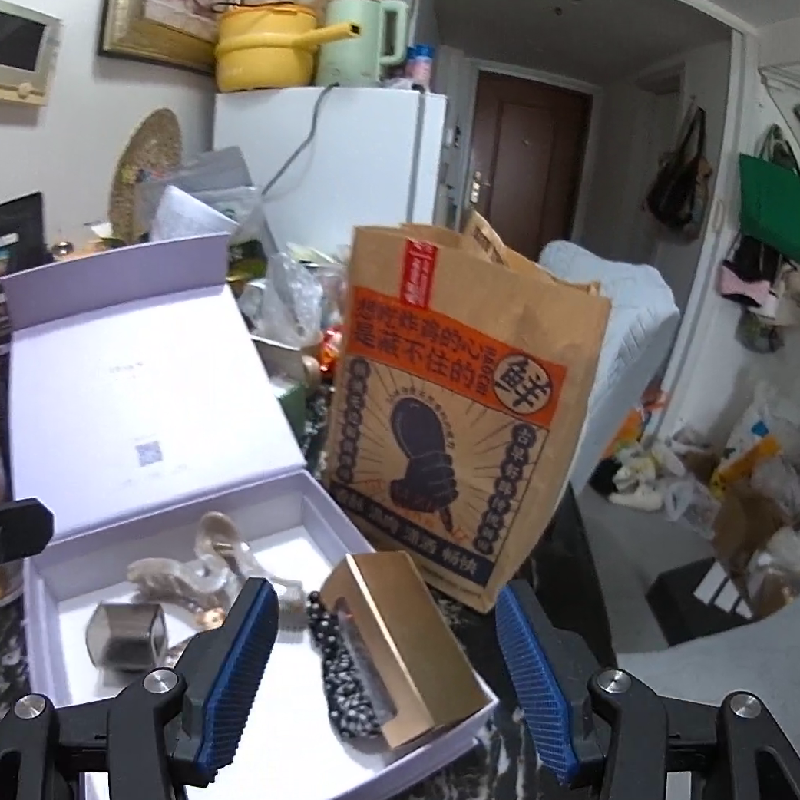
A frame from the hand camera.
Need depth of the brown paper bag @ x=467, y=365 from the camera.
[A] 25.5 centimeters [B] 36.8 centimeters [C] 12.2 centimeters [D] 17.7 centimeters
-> [A]
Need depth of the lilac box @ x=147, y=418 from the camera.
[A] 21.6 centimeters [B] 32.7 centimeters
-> [B]
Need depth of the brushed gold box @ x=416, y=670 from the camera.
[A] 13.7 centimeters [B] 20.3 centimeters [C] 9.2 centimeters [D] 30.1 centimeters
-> [B]
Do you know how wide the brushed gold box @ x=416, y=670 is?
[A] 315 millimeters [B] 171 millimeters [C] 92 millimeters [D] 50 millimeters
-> [D]
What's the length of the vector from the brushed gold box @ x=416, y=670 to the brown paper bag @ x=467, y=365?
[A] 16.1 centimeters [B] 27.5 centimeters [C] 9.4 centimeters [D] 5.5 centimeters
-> [A]
